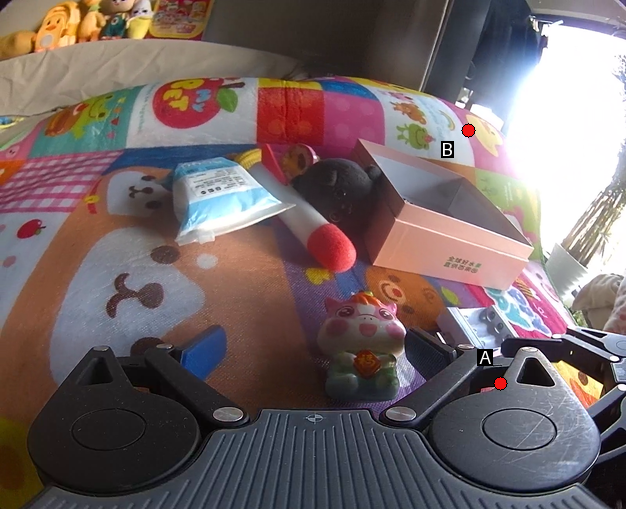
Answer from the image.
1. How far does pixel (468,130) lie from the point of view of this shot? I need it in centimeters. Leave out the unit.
49
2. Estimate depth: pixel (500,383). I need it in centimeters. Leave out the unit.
7
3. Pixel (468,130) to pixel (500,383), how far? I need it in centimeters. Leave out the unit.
58
